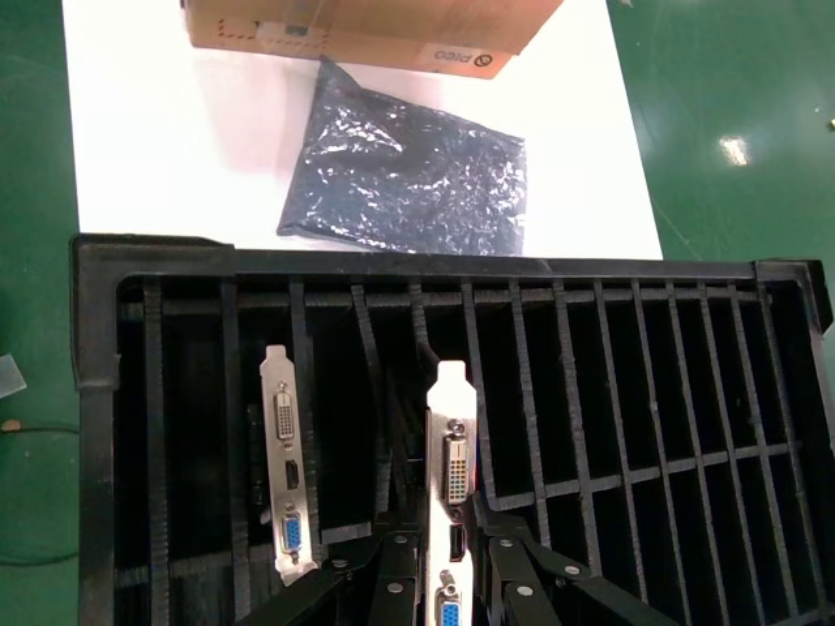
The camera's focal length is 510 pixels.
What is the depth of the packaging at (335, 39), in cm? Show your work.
Actual size ≈ 30.4 cm
Endpoints: (192, 39), (530, 39)
Size in the image = 530 - 192 = 338 px
Depth = focal length · actual size / size in the image = 510 · 30.4 / 338 = 45.9 cm
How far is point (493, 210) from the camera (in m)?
0.51
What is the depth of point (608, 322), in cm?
42.6
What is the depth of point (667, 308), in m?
0.43
